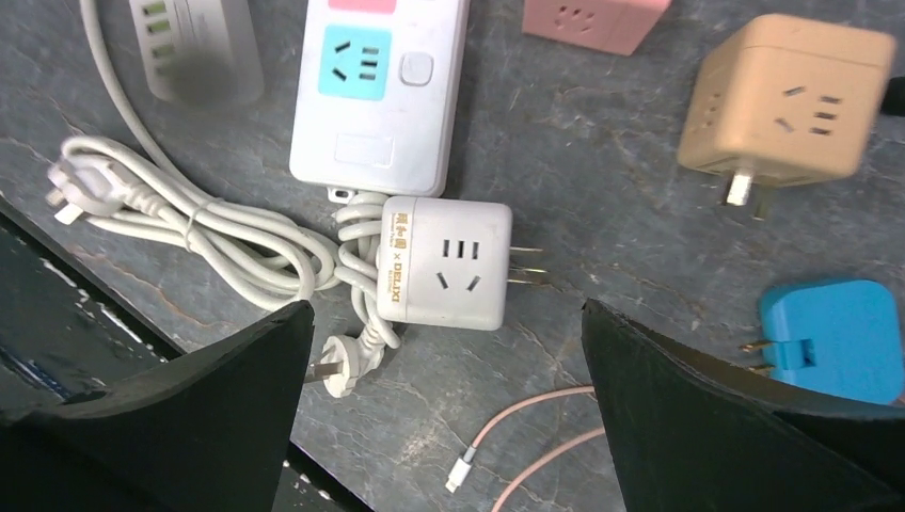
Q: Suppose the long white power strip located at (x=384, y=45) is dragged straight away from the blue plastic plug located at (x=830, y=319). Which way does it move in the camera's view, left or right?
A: left
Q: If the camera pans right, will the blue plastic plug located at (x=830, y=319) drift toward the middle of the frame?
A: yes
